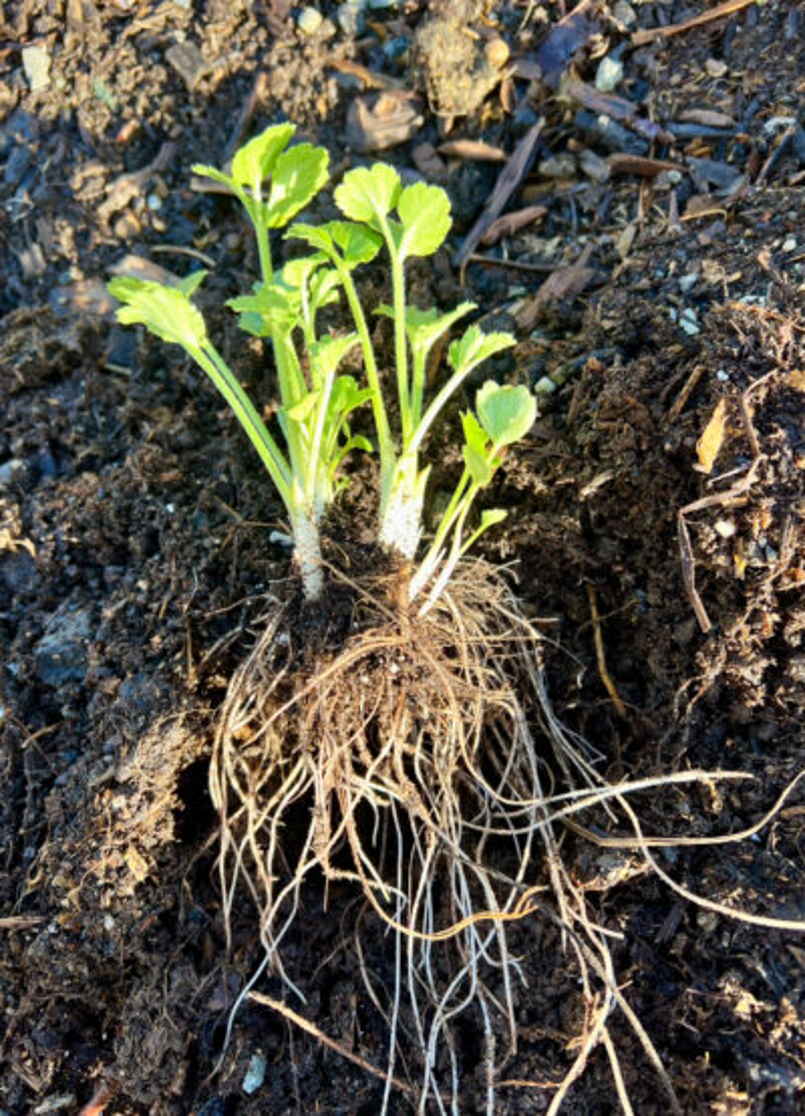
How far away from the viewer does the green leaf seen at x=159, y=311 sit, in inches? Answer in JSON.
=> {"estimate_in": 14.2}
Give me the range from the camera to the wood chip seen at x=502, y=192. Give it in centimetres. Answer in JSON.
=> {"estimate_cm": 43.1}
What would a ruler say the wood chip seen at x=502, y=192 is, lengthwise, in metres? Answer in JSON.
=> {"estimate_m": 0.056}
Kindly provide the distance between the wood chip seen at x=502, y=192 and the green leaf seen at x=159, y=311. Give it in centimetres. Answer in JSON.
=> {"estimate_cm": 13.4}
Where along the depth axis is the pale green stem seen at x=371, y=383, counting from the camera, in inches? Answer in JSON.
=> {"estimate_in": 14.9}
